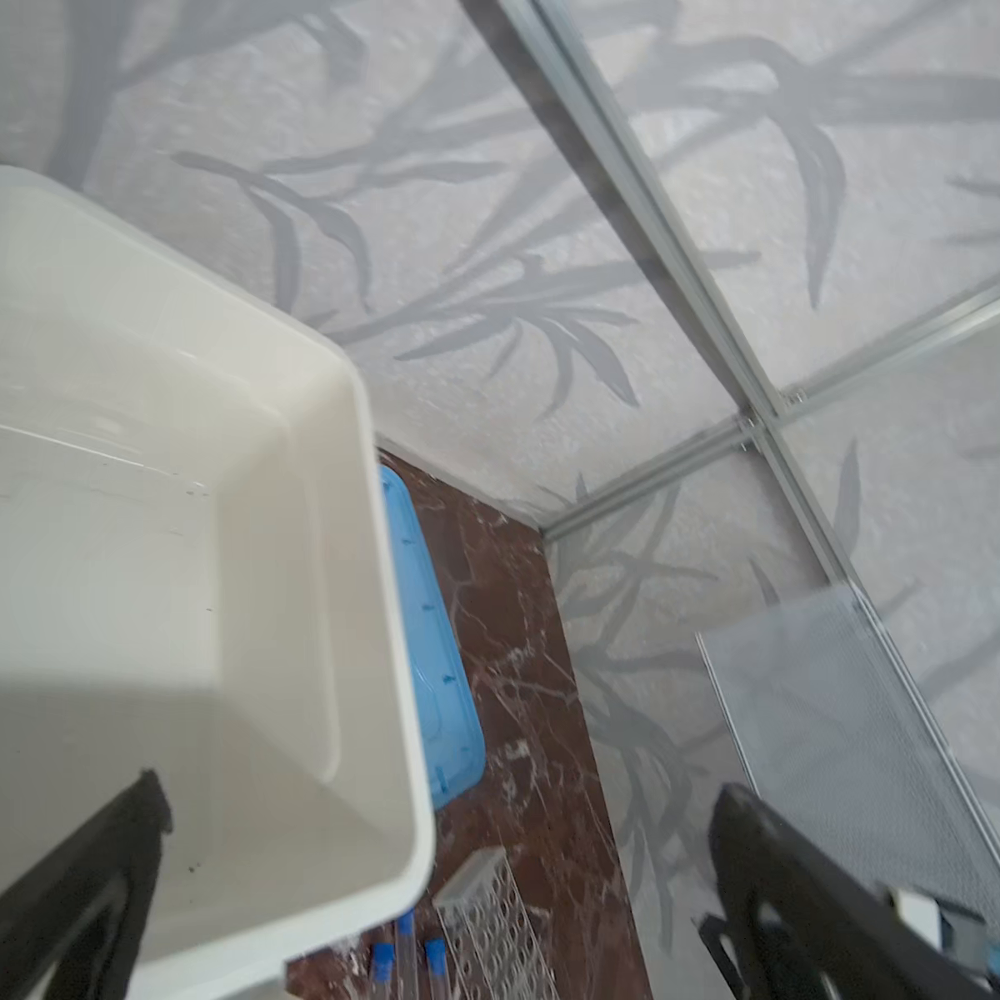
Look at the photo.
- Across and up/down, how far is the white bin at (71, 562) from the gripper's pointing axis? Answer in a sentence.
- It's 23.8 cm left and 11.6 cm down.
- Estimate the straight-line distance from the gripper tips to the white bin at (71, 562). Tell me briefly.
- Approximately 36.9 cm.
